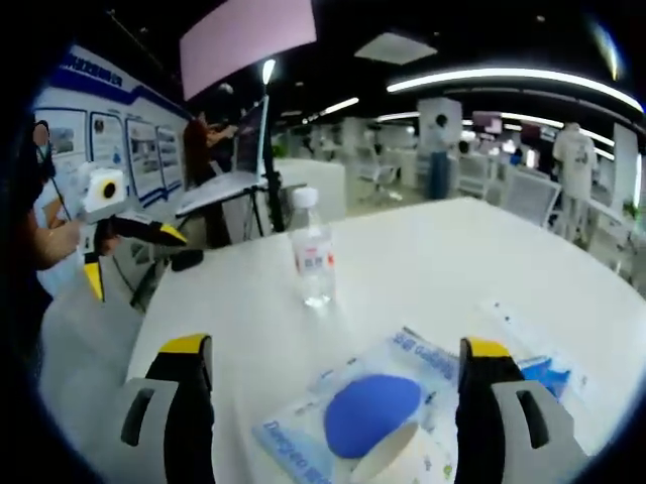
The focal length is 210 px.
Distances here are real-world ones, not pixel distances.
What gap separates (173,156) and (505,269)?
451.2 centimetres

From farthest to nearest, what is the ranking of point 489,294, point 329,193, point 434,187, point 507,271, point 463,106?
point 463,106 > point 434,187 > point 329,193 > point 507,271 > point 489,294

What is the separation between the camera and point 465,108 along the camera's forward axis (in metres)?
3.80

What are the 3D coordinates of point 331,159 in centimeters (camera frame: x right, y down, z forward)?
(-5.2, -230.2, 539.7)

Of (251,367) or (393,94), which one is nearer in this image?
(251,367)

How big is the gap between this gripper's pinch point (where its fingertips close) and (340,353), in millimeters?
142

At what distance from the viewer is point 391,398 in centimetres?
17.1

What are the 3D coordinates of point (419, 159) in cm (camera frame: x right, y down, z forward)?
(161.2, -162.2, 356.9)

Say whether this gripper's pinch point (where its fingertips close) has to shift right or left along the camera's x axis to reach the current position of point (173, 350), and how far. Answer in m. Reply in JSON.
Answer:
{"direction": "left", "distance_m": 0.087}

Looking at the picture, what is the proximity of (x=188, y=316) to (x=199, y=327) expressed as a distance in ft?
0.15

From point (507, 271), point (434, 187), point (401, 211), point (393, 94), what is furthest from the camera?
point (393, 94)

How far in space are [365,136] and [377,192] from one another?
9.313 ft

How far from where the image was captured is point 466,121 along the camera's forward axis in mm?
3957

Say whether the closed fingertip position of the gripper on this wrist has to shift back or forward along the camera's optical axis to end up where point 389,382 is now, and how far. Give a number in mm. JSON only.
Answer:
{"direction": "forward", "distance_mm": 60}

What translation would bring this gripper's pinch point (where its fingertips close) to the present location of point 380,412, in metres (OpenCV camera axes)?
(0.034, 0.108, 0.031)

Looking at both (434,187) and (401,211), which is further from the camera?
(434,187)

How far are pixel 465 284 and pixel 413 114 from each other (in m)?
6.26

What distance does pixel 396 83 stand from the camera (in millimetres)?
3759

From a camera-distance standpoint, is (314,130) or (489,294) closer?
(489,294)

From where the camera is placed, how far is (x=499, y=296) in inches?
11.31

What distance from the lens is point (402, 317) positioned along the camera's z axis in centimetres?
29.0

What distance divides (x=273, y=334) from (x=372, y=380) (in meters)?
0.15

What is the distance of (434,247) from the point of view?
0.46 m

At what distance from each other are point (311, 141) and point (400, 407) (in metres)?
5.72

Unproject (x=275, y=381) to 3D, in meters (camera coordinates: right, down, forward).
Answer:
(-0.069, 0.161, 0.210)

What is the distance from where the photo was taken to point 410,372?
19.7cm

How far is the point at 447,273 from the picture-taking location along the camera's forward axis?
0.37m
